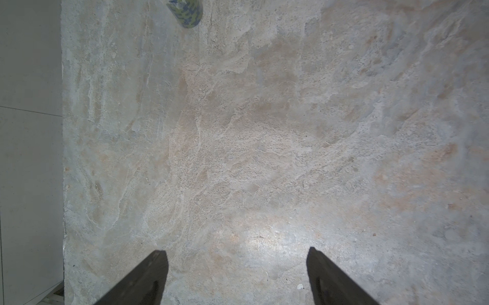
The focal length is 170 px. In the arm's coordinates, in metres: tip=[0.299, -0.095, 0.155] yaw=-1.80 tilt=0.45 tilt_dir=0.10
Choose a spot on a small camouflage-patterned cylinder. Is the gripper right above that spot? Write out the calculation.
Small camouflage-patterned cylinder: pixel (192, 15)
Spot straight below the gripper: (255, 191)
Error right in the image ≈ -0.078 m
Error up in the image ≈ 0.217 m
Image right, in the arm's axes = (cos(yaw), sin(yaw)) = (cos(-1.80), sin(-1.80)) = (-0.227, -0.974)
Image up, in the arm's axes = (-sin(yaw), cos(yaw)) = (0.974, -0.227)
Move = error right × image right + error up × image up = -0.078 × (-0.227, -0.974) + 0.217 × (0.974, -0.227) = (0.229, 0.027) m
New position = tip + move = (0.299, -0.095) + (0.229, 0.027) = (0.528, -0.068) m
Length of the move = √(0.229² + 0.027²) = 0.231 m
Lined up (within 0.02 m)? 0.231 ≥ 0.02, so no
